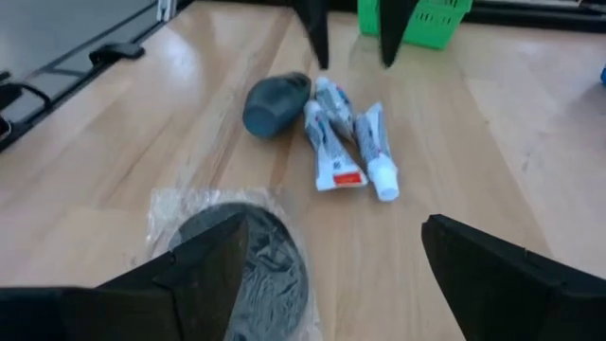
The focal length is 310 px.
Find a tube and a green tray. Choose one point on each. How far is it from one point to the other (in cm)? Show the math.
Tube: pixel (371, 132), depth ~ 24.7 cm
Green tray: pixel (438, 14), depth ~ 39.3 cm
Difference across the image ~ 20.9 cm
Depth difference = 39.3 - 24.7 = 14.6 cm
Distance = sqrt(difference across the image**2 + depth difference**2) = sqrt(20.9**2 + 14.6**2) = 25.5 cm
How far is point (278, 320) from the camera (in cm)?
16.1
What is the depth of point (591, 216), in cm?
22.3
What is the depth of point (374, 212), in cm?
21.7
